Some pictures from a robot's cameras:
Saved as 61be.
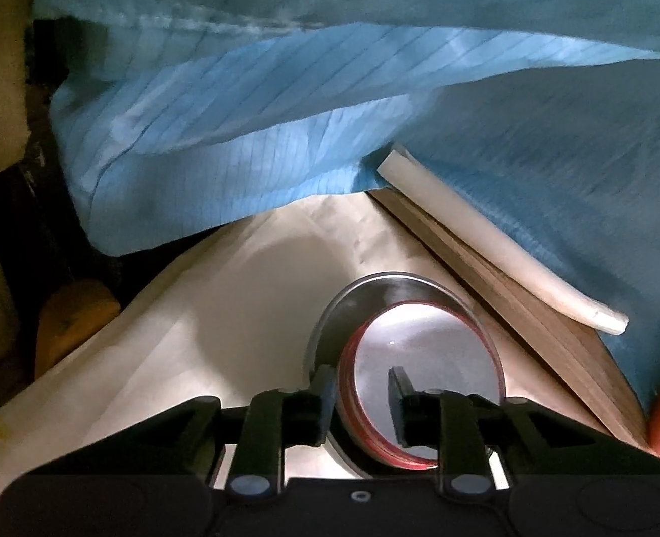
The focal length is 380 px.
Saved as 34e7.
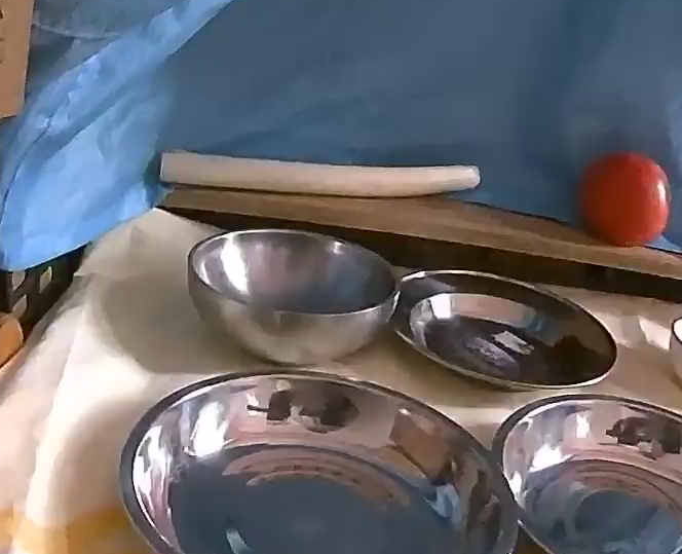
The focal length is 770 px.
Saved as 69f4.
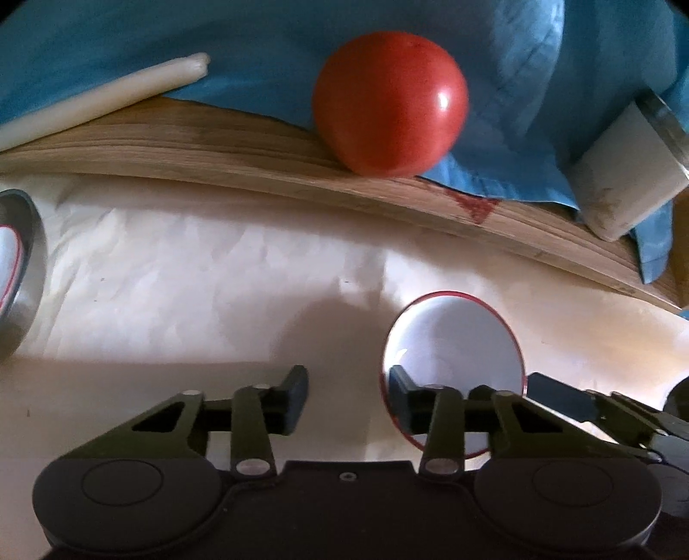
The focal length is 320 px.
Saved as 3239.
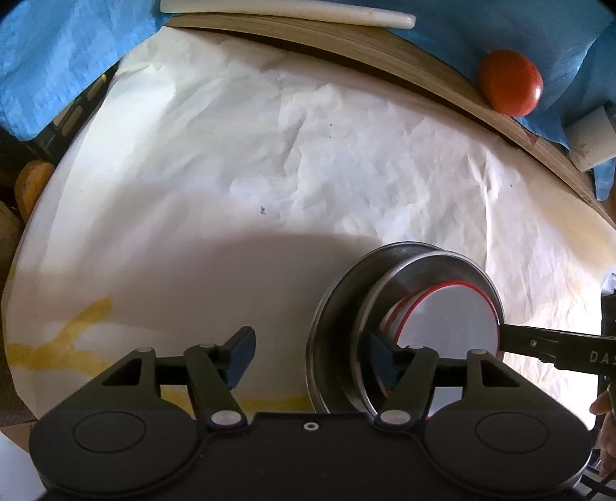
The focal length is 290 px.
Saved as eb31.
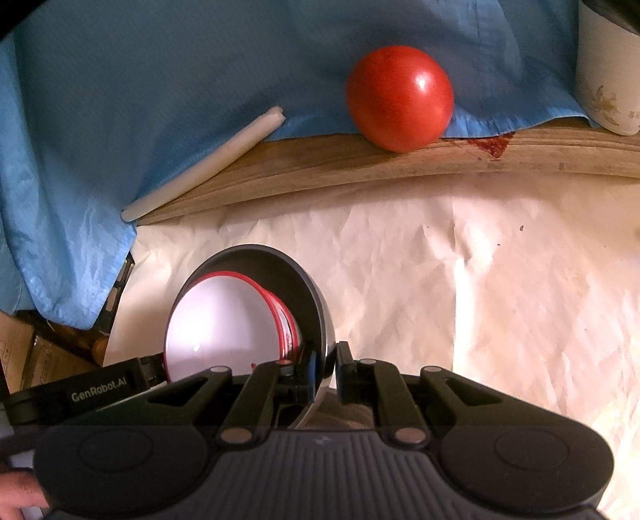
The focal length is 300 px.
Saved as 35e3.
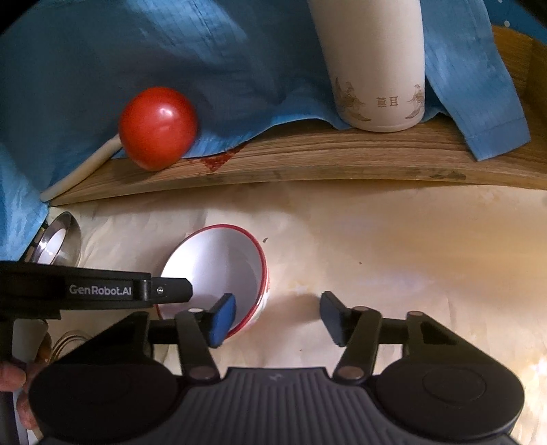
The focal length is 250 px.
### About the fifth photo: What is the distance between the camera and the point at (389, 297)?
Around 8.7 inches.

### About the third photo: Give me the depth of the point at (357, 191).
Around 5.7 inches.

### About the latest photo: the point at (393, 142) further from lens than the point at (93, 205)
No.

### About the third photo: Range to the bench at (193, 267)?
Around 7.0 inches.

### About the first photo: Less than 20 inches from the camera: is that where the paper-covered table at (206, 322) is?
Yes.

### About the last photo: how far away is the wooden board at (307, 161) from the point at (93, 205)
Around 14.4 inches.

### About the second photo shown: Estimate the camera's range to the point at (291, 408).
Around 14.9 inches.

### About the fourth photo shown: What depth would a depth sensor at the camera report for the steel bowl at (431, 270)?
Around 6.7 inches.

